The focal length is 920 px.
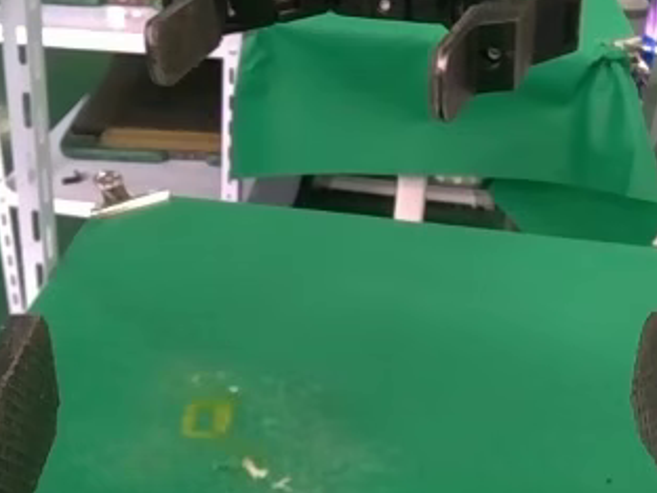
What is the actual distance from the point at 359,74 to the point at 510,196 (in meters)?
0.341

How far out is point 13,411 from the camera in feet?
0.428

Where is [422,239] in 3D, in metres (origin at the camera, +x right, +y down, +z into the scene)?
(0.079, -0.006, 0.789)

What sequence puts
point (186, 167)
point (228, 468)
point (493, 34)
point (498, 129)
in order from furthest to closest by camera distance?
point (186, 167), point (498, 129), point (228, 468), point (493, 34)

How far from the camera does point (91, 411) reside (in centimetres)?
57.5

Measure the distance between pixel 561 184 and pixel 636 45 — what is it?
8.74 inches

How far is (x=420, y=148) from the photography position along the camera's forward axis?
1.317 m

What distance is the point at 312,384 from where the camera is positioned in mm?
618

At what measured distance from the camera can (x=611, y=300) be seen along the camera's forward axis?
74.1cm

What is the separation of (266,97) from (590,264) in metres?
0.585

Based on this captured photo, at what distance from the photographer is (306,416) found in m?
0.593

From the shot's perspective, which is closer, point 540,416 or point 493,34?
point 493,34

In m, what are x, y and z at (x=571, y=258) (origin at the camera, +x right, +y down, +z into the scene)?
(0.205, 0.011, 0.789)

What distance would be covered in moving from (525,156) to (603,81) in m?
0.149

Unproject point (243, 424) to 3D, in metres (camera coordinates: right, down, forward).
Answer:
(-0.055, 0.114, 0.580)

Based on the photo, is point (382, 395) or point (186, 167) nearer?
point (382, 395)

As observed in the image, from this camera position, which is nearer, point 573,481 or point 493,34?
point 493,34

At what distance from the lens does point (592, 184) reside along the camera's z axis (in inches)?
53.94

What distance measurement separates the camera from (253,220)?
2.591ft

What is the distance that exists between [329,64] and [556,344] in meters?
0.656

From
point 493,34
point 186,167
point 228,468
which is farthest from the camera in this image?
point 186,167

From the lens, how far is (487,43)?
31.4 centimetres

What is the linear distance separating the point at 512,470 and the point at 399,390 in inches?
3.70
